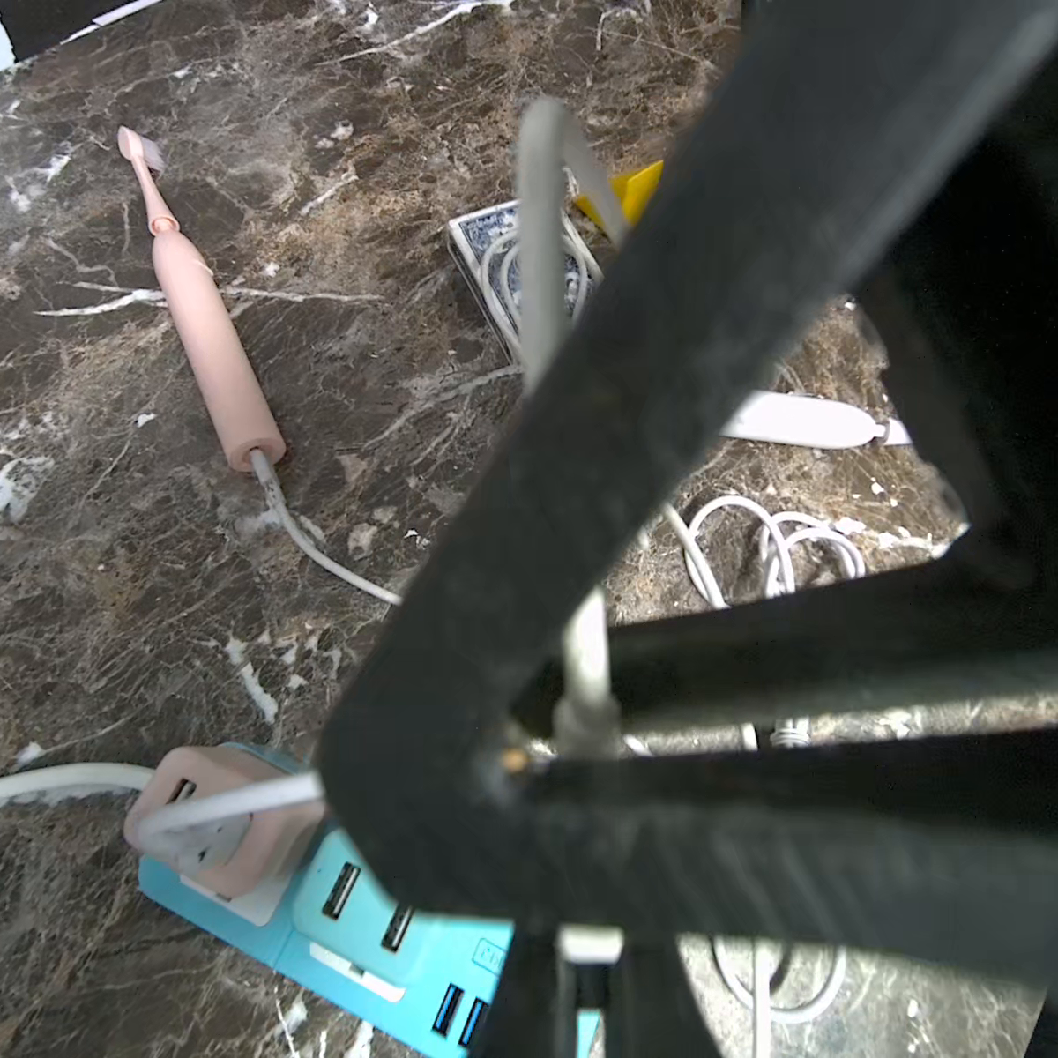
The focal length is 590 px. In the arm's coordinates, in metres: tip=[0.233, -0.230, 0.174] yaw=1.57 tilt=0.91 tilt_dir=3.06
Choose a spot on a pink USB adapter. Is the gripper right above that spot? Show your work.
Pink USB adapter: at (246, 854)
Spot straight below the gripper: (539, 826)
Offset right in the picture ≈ -0.082 m
Offset up in the picture ≈ -0.005 m
Picture right, in the arm's axes = (cos(yaw), sin(yaw)) = (cos(1.57), sin(1.57)) = (0.001, 1.000)
Picture up, in the arm's axes = (-sin(yaw), cos(yaw)) = (-1.000, 0.001)
Move = offset right * picture right + offset up * picture up = -0.082 * (0.001, 1.000) + (-0.005) * (-1.000, 0.001) = (0.005, -0.082) m
Target = tip + move = (0.233, -0.230) + (0.005, -0.082) = (0.238, -0.312) m
Length of the move = sqrt(0.005^2 + (-0.082)^2) = 0.082 m
Lined up (within 0.02 m)? 0.082 >= 0.02, so no
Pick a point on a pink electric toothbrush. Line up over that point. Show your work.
Pink electric toothbrush: at (210, 339)
Spot straight below the gripper: (539, 826)
Offset right in the picture ≈ -0.163 m
Offset up in the picture ≈ 0.198 m
Picture right, in the arm's axes = (cos(yaw), sin(yaw)) = (cos(1.57), sin(1.57)) = (0.001, 1.000)
Picture up, in the arm's axes = (-sin(yaw), cos(yaw)) = (-1.000, 0.001)
Move = offset right * picture right + offset up * picture up = -0.163 * (0.001, 1.000) + 0.198 * (-1.000, 0.001) = (-0.198, -0.163) m
Target = tip + move = (0.233, -0.230) + (-0.198, -0.163) = (0.035, -0.393) m
Length of the move = sqrt((-0.198)^2 + (-0.163)^2) = 0.256 m
Already lined up (within 0.02 m)? 0.256 >= 0.02, so no
